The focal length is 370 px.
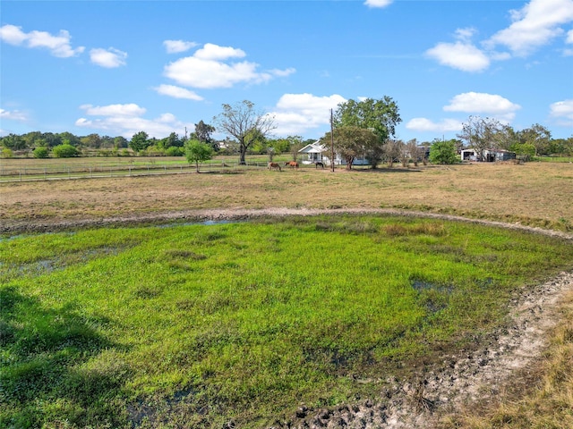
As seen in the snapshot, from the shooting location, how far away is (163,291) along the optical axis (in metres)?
8.75

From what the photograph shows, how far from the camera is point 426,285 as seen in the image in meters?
9.74

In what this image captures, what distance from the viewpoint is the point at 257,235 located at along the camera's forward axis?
14547 millimetres

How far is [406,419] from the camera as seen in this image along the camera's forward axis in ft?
16.1

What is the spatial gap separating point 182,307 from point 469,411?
555 cm

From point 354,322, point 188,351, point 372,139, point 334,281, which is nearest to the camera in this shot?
point 188,351

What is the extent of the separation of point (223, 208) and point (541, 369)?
17503mm

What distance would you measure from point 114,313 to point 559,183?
3591cm

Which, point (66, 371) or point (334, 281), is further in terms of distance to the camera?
point (334, 281)

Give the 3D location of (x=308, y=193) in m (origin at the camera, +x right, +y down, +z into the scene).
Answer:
(1.64, -1.57, 27.89)

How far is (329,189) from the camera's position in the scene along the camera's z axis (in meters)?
30.6

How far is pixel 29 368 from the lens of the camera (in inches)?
221

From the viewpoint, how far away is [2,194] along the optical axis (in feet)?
83.1

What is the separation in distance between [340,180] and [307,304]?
98.5ft

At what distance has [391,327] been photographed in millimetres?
7324

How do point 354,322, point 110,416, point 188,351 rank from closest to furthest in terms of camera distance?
point 110,416, point 188,351, point 354,322

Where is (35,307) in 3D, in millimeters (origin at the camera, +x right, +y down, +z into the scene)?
(-5227, 1929, 7766)

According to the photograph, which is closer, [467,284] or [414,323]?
[414,323]

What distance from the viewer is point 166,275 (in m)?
9.78

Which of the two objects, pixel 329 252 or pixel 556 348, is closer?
pixel 556 348

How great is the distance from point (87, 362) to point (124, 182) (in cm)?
3022

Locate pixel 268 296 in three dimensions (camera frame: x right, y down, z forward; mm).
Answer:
(-422, 1882, 8570)

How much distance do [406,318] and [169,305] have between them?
5.02 meters
